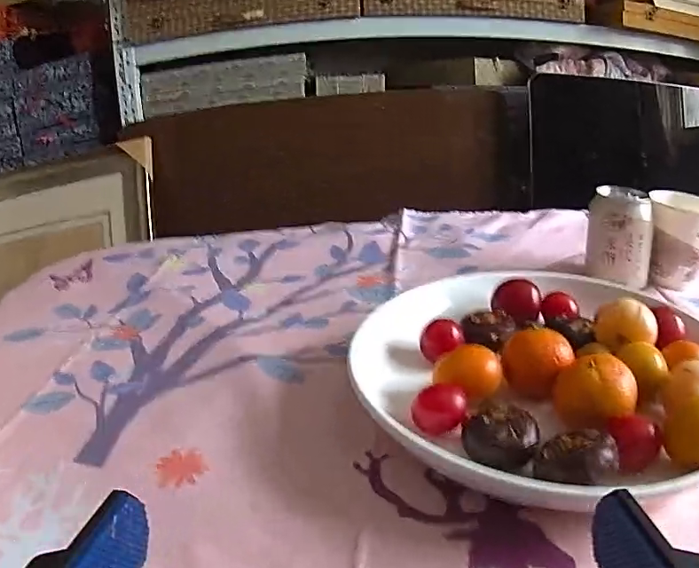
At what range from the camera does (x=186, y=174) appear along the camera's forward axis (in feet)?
4.03

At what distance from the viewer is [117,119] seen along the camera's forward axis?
1.26m

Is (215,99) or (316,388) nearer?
(316,388)

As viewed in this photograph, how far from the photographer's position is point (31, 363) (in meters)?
0.41

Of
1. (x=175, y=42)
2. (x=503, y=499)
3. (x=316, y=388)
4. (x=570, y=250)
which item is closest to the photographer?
(x=503, y=499)

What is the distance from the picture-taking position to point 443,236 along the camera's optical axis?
24.46 inches

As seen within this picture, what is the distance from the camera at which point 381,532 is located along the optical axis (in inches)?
9.28

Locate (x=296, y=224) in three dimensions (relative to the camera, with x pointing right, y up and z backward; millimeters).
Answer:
(-122, 140, -1265)

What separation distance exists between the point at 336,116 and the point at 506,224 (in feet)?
2.20

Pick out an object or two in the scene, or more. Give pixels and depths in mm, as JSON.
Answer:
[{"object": "tabletop", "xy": [288, 311], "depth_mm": 477}, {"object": "fruit plate", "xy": [554, 498], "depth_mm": 203}]

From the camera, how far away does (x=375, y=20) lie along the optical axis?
3.766ft

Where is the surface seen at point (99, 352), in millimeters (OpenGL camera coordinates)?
(-209, -53, -420)

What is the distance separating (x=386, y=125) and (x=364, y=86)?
122 mm

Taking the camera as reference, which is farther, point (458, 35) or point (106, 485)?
point (458, 35)

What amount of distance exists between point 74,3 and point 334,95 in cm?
97.7

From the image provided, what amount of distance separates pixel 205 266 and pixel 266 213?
68.7 cm

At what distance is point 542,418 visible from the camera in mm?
299

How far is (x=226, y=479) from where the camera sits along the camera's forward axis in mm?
275
